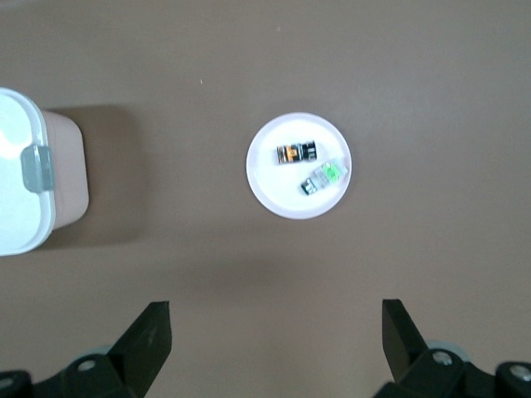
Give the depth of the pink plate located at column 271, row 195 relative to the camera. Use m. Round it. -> Around 0.64 meters.
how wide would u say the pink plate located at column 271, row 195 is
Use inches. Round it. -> Probably around 7 inches.
